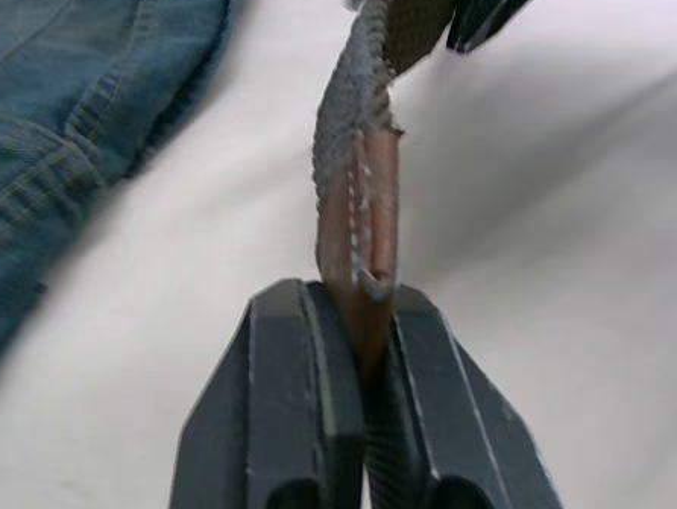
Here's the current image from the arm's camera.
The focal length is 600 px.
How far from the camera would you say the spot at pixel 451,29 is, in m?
0.175 m

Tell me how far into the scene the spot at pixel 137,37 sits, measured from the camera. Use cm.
26.7 cm

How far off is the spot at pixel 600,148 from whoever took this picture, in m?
0.271 m

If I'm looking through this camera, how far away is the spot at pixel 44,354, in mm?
172 mm

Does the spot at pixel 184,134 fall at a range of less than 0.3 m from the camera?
Yep

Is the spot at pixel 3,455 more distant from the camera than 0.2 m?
Nope

